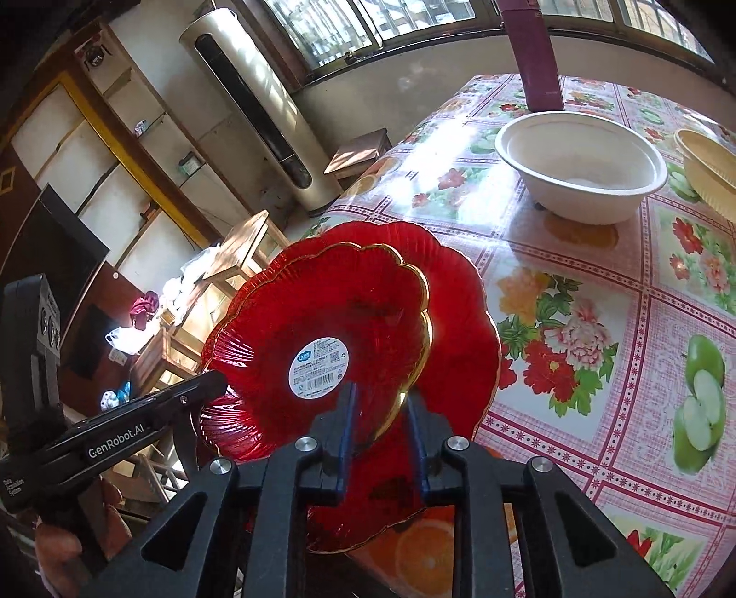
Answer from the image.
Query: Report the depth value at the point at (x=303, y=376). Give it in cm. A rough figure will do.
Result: About 17 cm.
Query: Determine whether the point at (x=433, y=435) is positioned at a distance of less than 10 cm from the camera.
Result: Yep.
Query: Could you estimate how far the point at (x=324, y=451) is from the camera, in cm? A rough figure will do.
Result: About 8 cm.
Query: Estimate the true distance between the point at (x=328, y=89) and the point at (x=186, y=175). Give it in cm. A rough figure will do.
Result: About 106 cm.
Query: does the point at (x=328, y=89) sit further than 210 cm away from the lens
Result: Nope.
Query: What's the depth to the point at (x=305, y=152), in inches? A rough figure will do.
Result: About 62 in.
